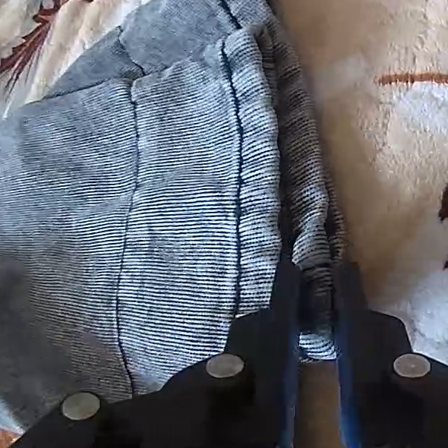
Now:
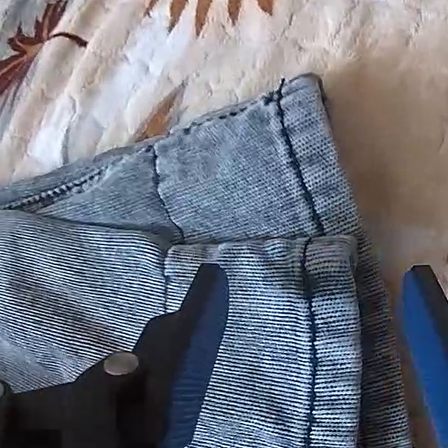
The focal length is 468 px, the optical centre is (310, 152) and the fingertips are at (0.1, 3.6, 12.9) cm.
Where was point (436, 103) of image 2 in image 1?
out of view
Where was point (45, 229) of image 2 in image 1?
[44, 107]
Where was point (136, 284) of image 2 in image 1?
[114, 120]
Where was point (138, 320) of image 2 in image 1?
[120, 151]
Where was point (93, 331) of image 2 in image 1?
[90, 173]
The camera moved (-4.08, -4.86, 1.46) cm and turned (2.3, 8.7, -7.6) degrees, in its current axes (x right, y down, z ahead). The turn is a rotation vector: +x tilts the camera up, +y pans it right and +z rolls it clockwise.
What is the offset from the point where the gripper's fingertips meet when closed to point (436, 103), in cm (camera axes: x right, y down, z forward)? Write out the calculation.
Same point in image 1: out of view, so can't triangulate
Depth ≈ 16.5 cm
Right of the camera ≈ 4.6 cm
Down from the camera ≈ -1.8 cm
From the fingertips = (right, down, depth) − fingertips = (4.6, -1.8, 16.5) − (0.1, 3.6, 12.9) = (4.5, -5.4, 3.6) cm
Between the fingers? no
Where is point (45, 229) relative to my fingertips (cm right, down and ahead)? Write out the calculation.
Same point in image 1: (44, 107)
Lens distortion: too large to triangulate
Depth ≈ 16.2 cm
Right of the camera ≈ -10.5 cm
Down from the camera ≈ 3.1 cm
From the fingertips = (right, down, depth) − fingertips = (-10.5, 3.1, 16.2) − (0.1, 3.6, 12.9) = (-10.6, -0.5, 3.3) cm
Between the fingers? no
